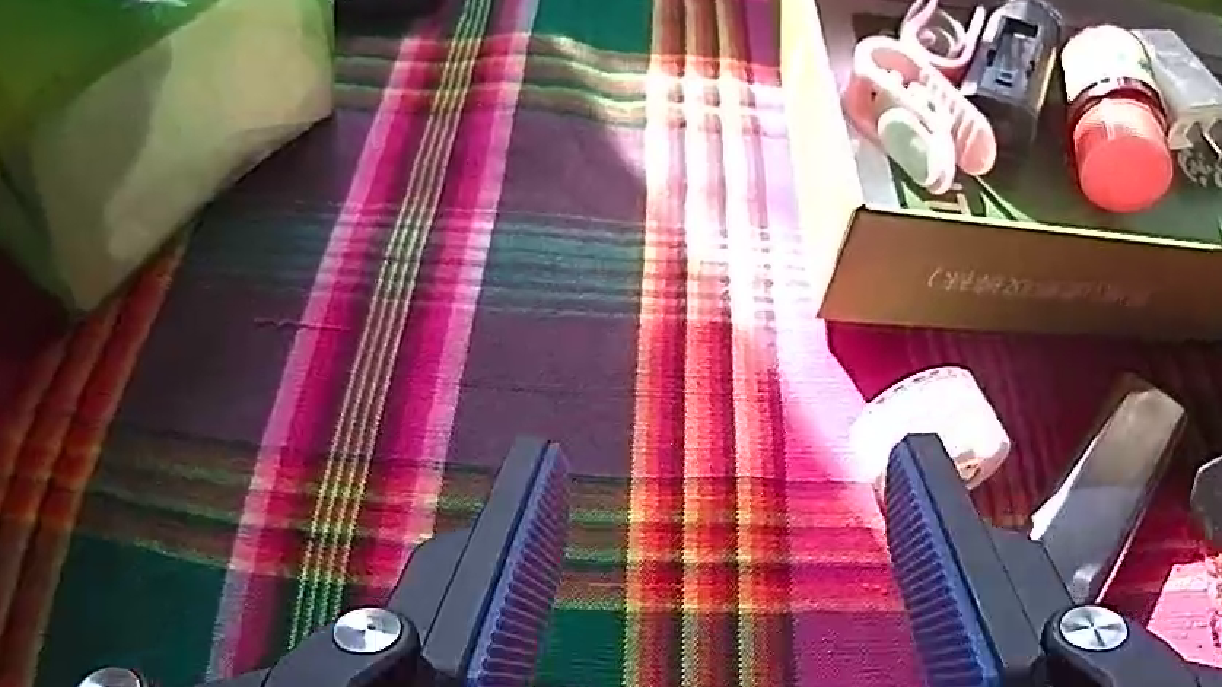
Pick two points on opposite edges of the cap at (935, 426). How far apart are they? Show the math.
True size ≈ 2.9 cm
Edge pixels: (849, 432), (1002, 423)
Size in pixels = √((1002 − 849)² + (432 − 423)²) = 153 px
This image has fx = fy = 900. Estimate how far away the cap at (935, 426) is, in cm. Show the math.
Depth = focal length × true size / size in pixels = 900 × 2.9 / 153 = 17.1 cm
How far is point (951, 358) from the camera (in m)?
0.201
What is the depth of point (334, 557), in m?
0.147
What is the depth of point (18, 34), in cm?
15.6
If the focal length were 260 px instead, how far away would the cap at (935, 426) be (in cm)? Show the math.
Depth = focal length × true size / size in pixels = 260 × 2.9 / 153 = 4.9 cm
